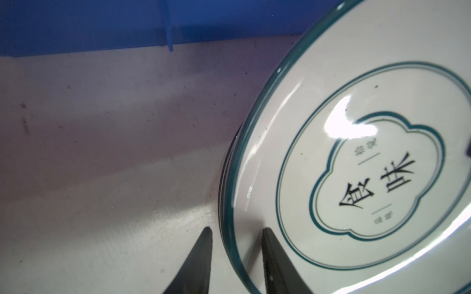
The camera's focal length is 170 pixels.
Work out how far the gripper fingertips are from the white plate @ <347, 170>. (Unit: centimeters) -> 7.9 cm
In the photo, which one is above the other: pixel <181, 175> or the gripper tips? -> pixel <181, 175>
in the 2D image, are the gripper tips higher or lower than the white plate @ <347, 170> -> lower
